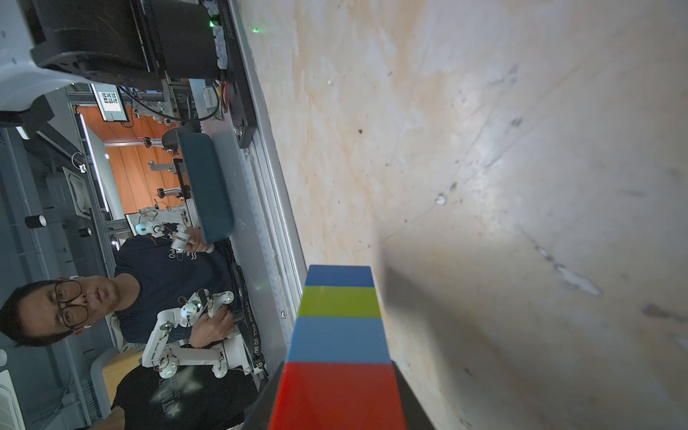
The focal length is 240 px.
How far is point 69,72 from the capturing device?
0.214m

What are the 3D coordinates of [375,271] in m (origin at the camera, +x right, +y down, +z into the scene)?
(0.021, 0.023, 0.139)

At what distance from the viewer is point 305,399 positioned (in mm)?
61

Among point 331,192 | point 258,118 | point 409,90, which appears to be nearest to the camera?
point 409,90

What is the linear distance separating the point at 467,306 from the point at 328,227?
10.8 cm

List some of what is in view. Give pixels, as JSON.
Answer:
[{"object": "red brick", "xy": [337, 394]}]

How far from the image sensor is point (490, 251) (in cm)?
8.0

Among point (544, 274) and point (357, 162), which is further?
point (357, 162)

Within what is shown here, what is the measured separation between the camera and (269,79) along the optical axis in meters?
0.216

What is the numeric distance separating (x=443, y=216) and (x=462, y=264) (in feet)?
0.059

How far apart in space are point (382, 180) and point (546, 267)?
70mm

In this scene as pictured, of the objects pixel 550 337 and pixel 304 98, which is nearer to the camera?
pixel 550 337

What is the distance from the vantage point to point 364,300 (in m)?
0.095

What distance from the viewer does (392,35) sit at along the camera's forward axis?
0.313 ft

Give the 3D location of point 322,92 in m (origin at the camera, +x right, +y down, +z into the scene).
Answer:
(-0.010, -0.077, 0.148)

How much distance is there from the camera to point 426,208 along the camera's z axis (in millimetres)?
99

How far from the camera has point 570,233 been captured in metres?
0.062

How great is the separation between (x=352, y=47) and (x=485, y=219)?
0.096m
